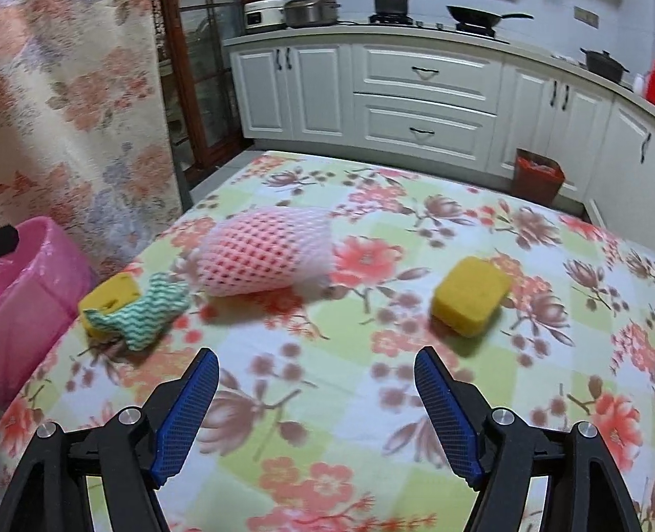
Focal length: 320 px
As seen in the photo, which lies farther from the camera: the spot at [454, 96] or the spot at [411, 431]? Answer: spot at [454, 96]
Which of the spot at [243, 248] and the spot at [327, 194] is at the greater distance from the camera? Answer: spot at [327, 194]
Can you tell if the spot at [233, 276] is more than 10 cm away from the camera? Write 1 for yes and 0 for no. Answer: 1
Measure how far the spot at [503, 393] and the spot at [327, 194] are from each other. (in cm) Just the number. Answer: 30.0
Can you tell how far the spot at [311, 38] is from the camera in cm? Just the number. Answer: 131.9
